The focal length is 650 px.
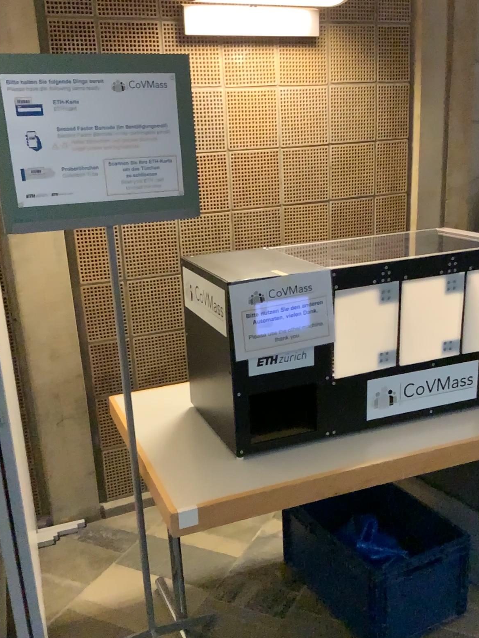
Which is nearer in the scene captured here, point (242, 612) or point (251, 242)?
point (242, 612)

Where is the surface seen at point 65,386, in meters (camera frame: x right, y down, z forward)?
(-0.73, 0.28, 2.75)

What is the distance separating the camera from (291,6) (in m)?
2.56

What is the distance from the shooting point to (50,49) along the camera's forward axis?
2450 mm

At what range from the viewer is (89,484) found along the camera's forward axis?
2.89 meters

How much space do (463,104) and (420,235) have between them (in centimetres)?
74

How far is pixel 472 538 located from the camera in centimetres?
230

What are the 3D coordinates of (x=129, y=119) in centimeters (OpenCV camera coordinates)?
(-27, -49, 163)

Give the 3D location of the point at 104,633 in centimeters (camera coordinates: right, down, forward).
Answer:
(-46, 108, 221)

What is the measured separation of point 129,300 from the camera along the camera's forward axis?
279 cm

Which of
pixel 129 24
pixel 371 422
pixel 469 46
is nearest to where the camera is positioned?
pixel 371 422

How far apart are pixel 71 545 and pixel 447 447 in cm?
167

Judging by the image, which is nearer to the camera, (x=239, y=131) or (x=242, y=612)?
(x=242, y=612)

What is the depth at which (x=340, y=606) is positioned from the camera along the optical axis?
2193mm

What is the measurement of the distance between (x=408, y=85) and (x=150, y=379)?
1.83 m

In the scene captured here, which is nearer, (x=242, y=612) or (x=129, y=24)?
(x=242, y=612)

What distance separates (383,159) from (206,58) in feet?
3.24

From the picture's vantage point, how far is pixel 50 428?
109 inches

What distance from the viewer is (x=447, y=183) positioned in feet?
10.9

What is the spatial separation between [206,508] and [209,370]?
54 cm

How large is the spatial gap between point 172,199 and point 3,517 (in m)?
0.88

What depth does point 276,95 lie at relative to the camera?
2.87 meters

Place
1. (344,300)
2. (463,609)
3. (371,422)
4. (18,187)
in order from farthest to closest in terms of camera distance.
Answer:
1. (463,609)
2. (371,422)
3. (344,300)
4. (18,187)
